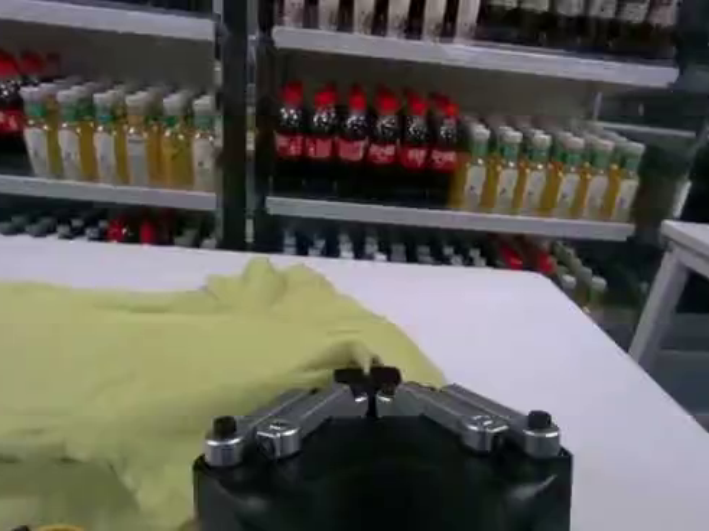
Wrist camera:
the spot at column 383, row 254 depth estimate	116.8 centimetres
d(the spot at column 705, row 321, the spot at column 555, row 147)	172.1 centimetres
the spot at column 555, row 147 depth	110.2 centimetres
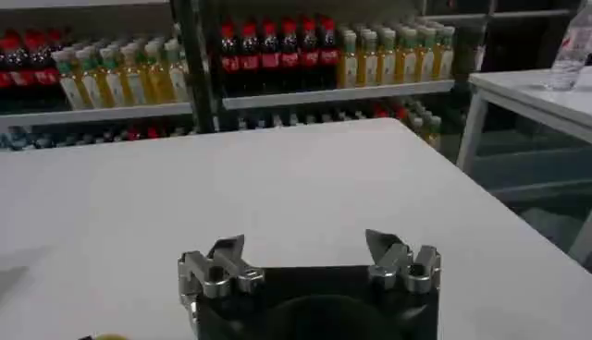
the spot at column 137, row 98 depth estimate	108.4 centimetres
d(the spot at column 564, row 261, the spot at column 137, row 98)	120.5 centimetres
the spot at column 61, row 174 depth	52.6 centimetres
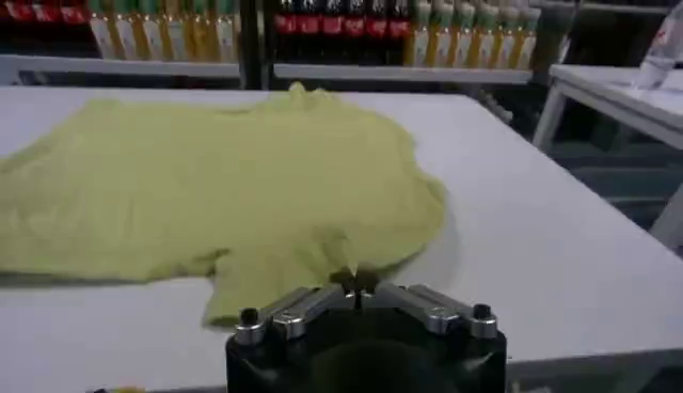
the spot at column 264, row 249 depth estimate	31.0 centimetres
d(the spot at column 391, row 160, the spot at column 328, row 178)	10.0 centimetres
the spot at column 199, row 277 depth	28.6 centimetres
